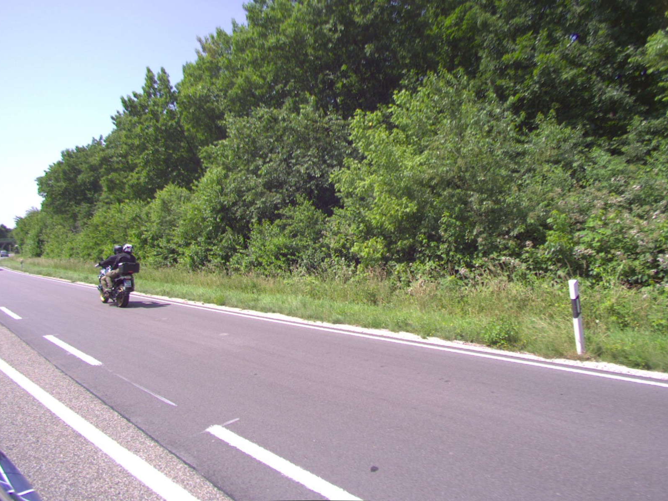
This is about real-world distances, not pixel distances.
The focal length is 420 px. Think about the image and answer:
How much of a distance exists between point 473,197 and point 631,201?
3.89m

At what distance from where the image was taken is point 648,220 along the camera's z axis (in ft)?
31.9

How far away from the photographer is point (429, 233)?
42.0 feet

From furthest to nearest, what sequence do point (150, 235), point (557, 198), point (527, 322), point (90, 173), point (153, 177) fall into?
1. point (90, 173)
2. point (153, 177)
3. point (150, 235)
4. point (557, 198)
5. point (527, 322)

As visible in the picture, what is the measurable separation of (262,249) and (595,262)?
1241 cm

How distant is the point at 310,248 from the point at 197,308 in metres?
5.42

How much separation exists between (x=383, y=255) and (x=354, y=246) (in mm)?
2199

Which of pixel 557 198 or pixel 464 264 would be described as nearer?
pixel 464 264

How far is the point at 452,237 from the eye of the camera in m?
11.4

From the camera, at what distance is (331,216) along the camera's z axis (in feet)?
61.2

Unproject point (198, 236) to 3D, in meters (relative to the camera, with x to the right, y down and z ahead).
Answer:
(-7.50, -0.74, 22.77)

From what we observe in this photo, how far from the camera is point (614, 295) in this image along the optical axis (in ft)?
24.0

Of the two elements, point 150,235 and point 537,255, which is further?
point 150,235

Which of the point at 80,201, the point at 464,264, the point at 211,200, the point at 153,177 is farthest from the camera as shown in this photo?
the point at 80,201

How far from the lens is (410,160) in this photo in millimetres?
11952

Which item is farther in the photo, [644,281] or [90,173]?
[90,173]

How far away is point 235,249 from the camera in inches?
762

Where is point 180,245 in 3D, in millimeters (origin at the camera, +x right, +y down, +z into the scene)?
(-8749, -262, 23504)

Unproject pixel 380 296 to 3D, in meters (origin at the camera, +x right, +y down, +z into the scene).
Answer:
(1.13, 1.08, 10.21)

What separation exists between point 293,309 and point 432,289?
12.3 feet

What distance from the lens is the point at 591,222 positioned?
9884mm

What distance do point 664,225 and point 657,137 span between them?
911 centimetres

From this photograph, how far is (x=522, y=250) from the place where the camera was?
35.2ft
